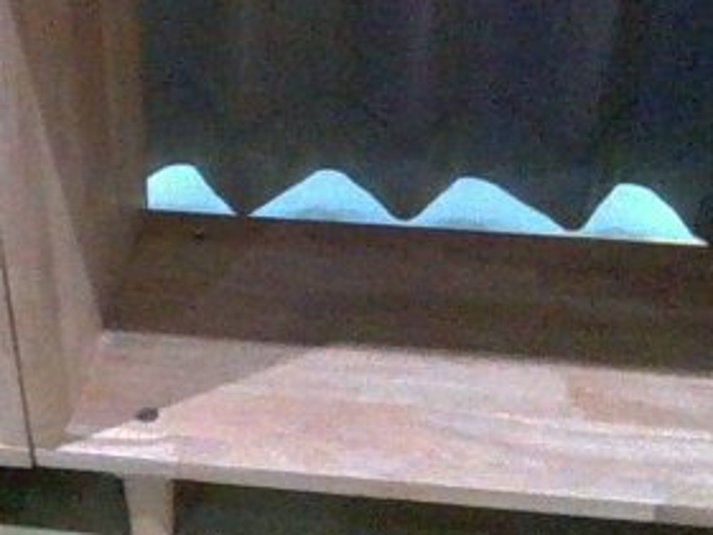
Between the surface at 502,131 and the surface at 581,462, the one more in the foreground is the surface at 581,462.
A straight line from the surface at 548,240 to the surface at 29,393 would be 489 mm long.
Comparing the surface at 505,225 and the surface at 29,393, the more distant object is the surface at 505,225.
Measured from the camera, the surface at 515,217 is 898 mm away.
